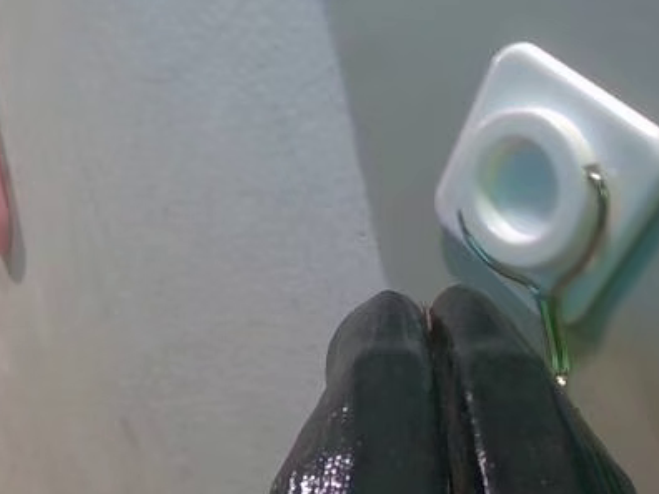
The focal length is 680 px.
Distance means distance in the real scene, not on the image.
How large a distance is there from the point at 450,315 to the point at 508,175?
0.037m

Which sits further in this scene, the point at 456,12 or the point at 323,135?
the point at 323,135

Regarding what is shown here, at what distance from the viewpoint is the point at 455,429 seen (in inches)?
2.62

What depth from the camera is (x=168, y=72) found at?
9.51 inches

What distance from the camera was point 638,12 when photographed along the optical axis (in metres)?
0.101

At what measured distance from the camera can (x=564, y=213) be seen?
0.356 ft

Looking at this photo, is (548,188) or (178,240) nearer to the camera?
(548,188)

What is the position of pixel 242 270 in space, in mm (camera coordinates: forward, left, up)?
(220, 28, -8)

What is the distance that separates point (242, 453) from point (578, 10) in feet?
0.621

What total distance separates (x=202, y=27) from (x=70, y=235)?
0.620 feet

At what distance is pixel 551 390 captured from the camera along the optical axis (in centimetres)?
7.0

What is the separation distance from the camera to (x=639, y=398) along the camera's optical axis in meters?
0.111

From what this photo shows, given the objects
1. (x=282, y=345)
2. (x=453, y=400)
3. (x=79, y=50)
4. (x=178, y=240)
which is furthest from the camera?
(x=79, y=50)

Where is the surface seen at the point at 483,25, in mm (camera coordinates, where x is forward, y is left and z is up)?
(127, -29, 42)

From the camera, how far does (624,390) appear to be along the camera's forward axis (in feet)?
0.372

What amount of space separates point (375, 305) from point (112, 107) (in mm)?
225

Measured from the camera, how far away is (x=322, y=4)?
0.544 ft

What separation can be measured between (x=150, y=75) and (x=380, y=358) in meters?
0.207

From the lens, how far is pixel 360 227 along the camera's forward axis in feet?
0.549

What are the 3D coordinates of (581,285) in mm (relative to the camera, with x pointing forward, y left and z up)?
(114, -44, -7)

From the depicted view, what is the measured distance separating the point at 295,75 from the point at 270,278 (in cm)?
6.1

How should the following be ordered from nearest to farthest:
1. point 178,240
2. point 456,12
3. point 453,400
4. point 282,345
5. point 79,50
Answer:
point 453,400
point 456,12
point 282,345
point 178,240
point 79,50

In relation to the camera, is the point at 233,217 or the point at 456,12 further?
the point at 233,217
